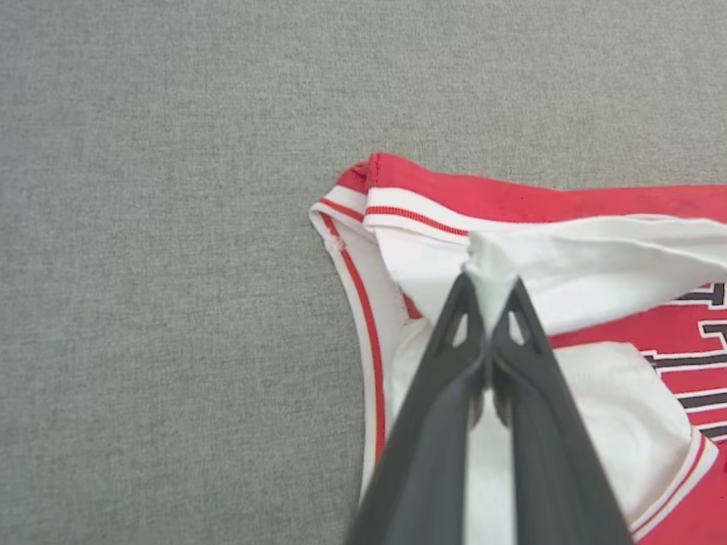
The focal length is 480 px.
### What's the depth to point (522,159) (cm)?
approx. 23.0 centimeters

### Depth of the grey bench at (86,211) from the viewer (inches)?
approx. 8.5 inches

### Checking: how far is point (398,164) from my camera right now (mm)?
approx. 209 millimeters

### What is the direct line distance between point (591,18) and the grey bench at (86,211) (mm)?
approx. 280 millimeters

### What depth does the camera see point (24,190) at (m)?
approx. 0.217 meters

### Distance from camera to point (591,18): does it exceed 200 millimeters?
yes

